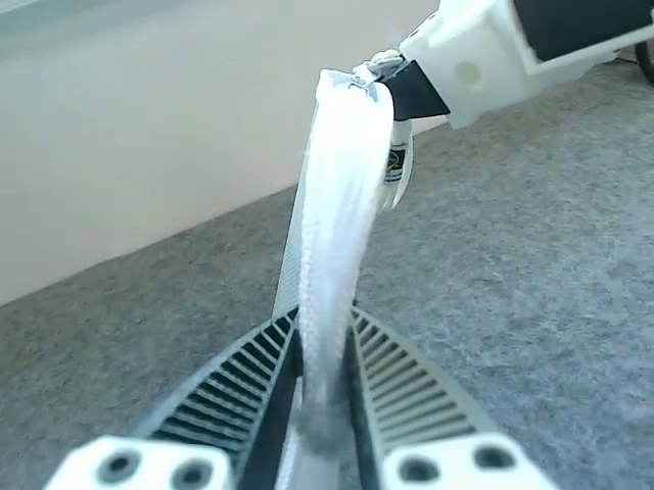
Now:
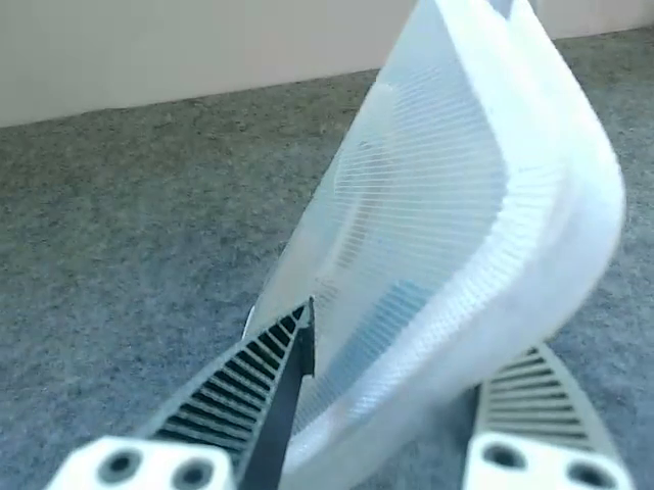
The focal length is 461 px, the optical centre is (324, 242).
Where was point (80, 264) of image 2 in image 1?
[96, 416]
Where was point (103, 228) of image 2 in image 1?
[114, 374]
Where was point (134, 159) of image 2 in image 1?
[135, 301]
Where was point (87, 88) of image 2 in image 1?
[84, 247]
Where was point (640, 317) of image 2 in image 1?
[642, 339]
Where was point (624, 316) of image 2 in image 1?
[626, 342]
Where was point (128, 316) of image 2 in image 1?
hidden
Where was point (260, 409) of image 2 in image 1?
on the gripper
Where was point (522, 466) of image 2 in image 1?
on the gripper
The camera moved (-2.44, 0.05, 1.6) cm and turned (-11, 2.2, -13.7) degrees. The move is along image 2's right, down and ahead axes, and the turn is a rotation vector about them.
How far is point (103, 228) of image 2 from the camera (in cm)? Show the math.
In image 1: (114, 374)
Lens distortion: small
Corrected for the turn = (114, 374) rotated by (11, -2.2, 13.7) degrees = (83, 230)
Parallax in x = 83 − 103 = -20 px
Pixels from centre = 83 − 324 = -241 px
Depth = (focal length × move right − pixels from centre × move ahead) ÷ parallax = (461 × (-2.44) − (-241) × 1.6) ÷ (-20) = (-1124.84 − (-385.6)) ÷ (-20) = -739.24 ÷ (-20) = 37.0 cm
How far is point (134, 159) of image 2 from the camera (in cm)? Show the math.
In image 1: (135, 301)
Lens distortion: small
Corrected for the turn = (135, 301) rotated by (11, -2.2, 13.7) degrees = (115, 164)
Parallax in x = 115 − 134 = -19 px
Pixels from centre = 115 − 324 = -209 px
Depth = (focal length × move right − pixels from centre × move ahead) ÷ parallax = (461 × (-2.44) − (-209) × 1.6) ÷ (-19) = (-1124.84 − (-334.4)) ÷ (-19) = -790.44 ÷ (-19) = 41.6 cm
